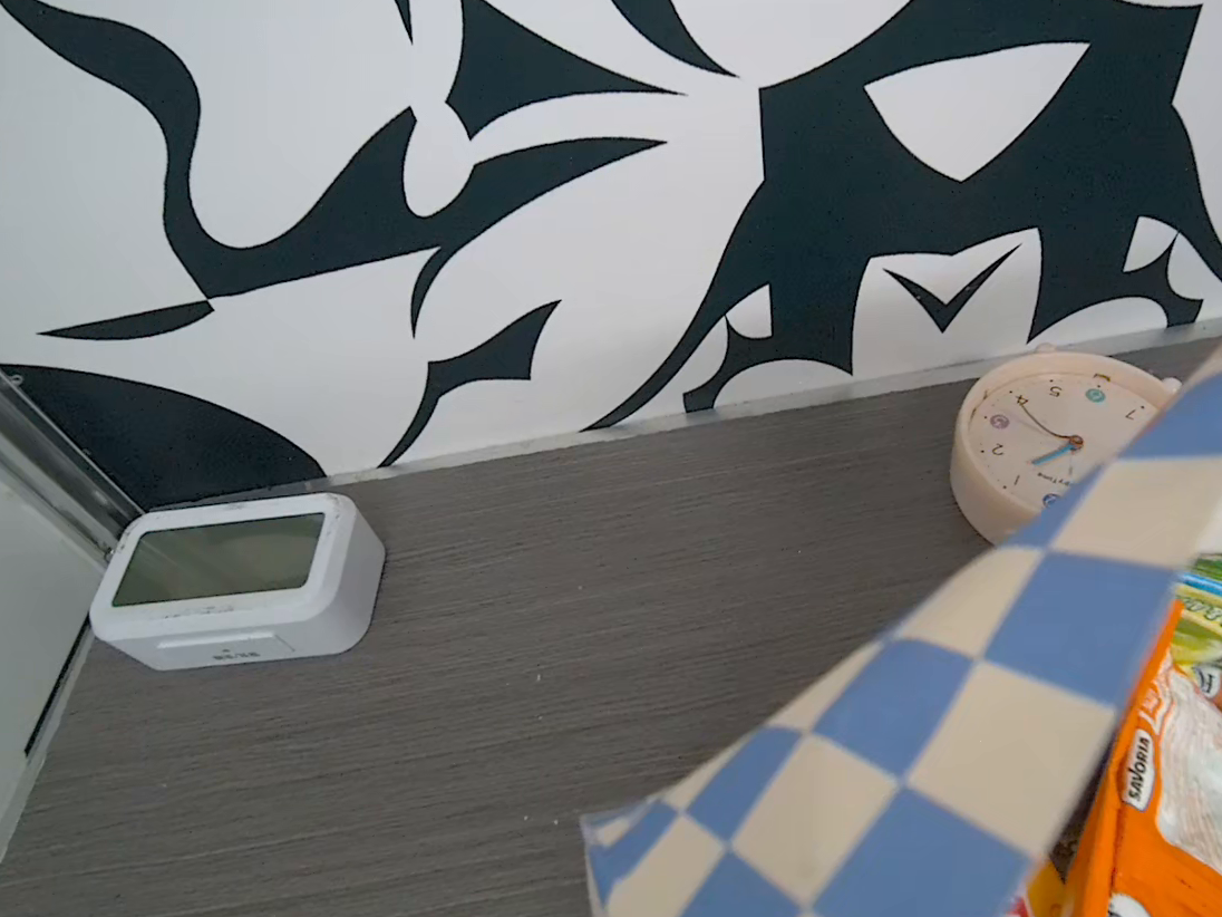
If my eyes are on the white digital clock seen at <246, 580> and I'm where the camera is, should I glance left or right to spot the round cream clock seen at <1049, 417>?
right

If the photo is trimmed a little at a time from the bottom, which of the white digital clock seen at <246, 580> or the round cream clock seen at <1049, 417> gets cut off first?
the white digital clock

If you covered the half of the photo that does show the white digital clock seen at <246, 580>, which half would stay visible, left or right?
right

